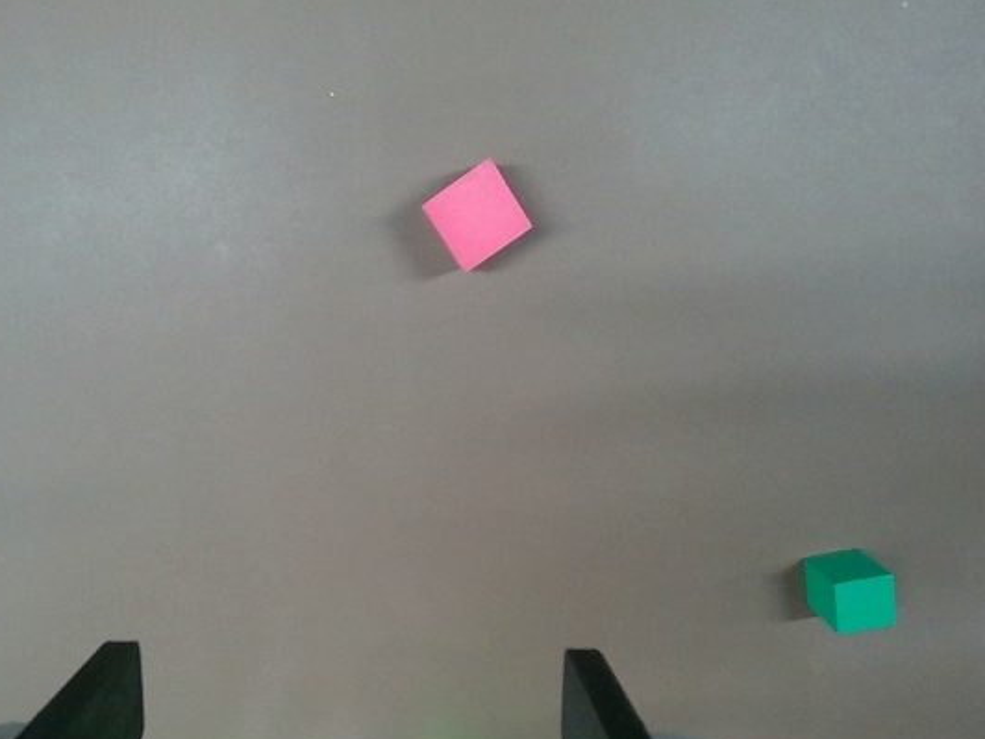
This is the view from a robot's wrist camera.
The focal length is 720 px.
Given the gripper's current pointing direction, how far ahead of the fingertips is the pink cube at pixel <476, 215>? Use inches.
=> 15.1 in
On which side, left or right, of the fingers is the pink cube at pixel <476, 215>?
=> right
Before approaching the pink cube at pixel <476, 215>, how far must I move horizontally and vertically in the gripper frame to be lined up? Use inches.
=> right 2.7 in, up 7.0 in
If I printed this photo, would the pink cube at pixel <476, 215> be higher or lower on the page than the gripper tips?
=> higher
